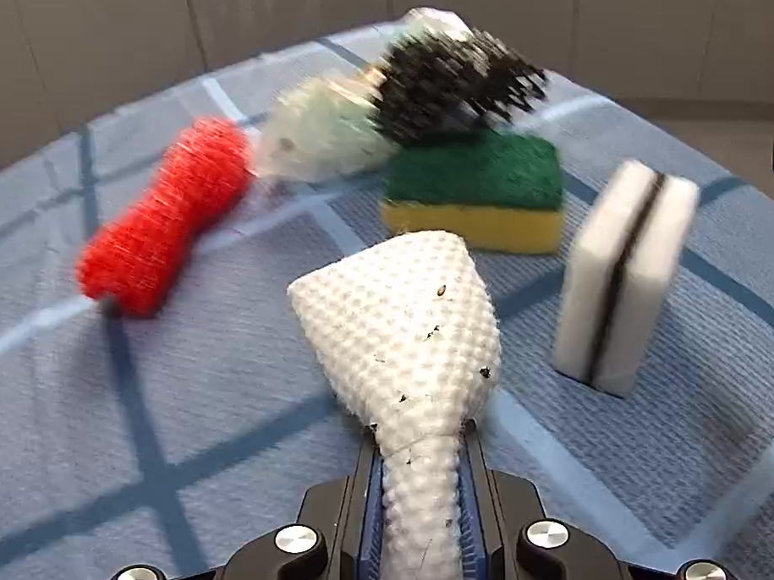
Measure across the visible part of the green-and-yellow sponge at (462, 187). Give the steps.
Real size ≈ 6.6 cm
Edges: (387, 181), (562, 197)
Size in pixels = √((562 - 387)² + (197 - 181)²) = 176 px
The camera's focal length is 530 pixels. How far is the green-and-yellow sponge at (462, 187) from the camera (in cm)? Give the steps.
Distance = focal length × real size / size in pixels = 530 × 6.6 / 176 = 19.9 cm
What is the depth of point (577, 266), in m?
0.131
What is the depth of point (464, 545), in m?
0.090
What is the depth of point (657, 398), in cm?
15.1
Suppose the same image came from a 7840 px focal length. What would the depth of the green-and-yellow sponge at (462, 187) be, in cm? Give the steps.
Distance = focal length × real size / size in pixels = 7840 × 6.6 / 176 = 294.0 cm
